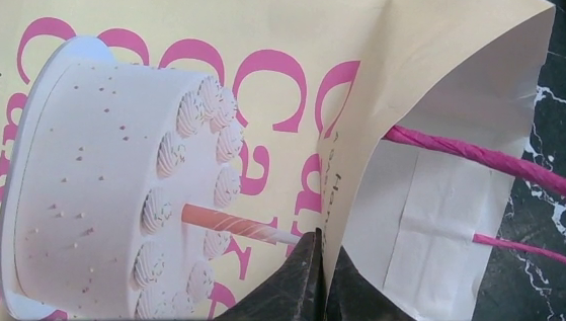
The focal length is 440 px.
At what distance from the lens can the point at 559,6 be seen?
0.316 meters

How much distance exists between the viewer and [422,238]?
24.1 cm

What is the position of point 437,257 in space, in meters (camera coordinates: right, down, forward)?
(0.089, 0.056, 0.242)

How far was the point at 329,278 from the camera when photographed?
0.333ft

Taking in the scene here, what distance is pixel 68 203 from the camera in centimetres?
13.2

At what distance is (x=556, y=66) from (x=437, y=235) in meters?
0.177

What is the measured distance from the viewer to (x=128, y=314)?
0.140 metres

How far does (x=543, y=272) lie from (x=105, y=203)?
0.966ft

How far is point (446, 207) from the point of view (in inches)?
9.36

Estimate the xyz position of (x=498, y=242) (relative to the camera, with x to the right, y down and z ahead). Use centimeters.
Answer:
(14.3, 5.4, 27.3)

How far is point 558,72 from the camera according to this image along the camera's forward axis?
0.310m

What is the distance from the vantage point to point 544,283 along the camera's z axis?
0.290 m

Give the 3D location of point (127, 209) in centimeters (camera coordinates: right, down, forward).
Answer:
(-4.5, 1.4, 13.1)

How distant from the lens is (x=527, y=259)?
293mm
